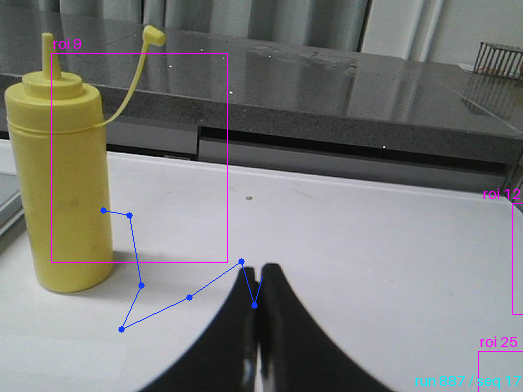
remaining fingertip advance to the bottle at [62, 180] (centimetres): 17.3
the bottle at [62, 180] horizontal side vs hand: left
